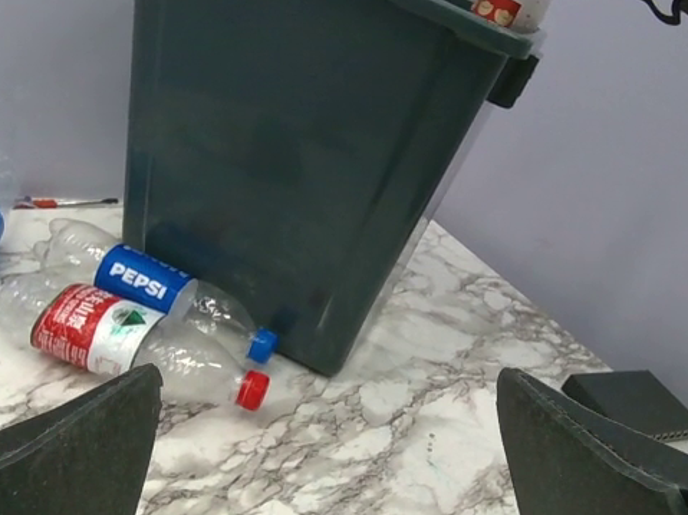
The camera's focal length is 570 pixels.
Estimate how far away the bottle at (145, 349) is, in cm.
46.1
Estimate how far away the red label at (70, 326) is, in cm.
46.2
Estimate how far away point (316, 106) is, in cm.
41.5
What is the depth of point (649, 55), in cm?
72.6
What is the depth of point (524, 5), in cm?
41.8
